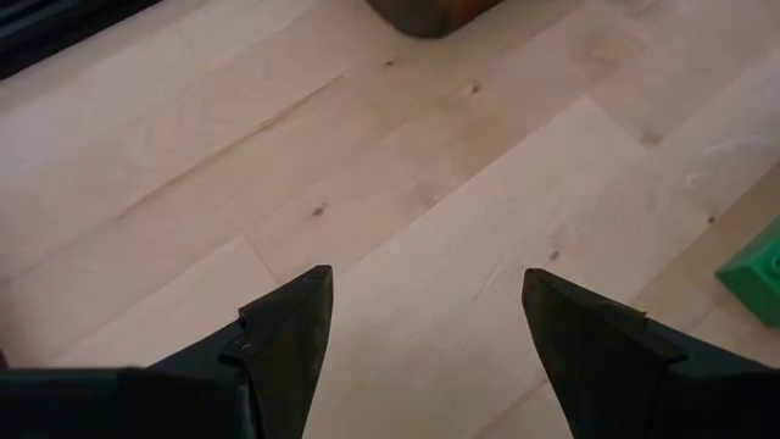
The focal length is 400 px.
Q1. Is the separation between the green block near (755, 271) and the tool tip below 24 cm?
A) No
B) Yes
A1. B)

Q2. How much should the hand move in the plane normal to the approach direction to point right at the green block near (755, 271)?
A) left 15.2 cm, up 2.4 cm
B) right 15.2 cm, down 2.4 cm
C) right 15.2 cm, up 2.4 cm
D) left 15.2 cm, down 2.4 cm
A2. B)

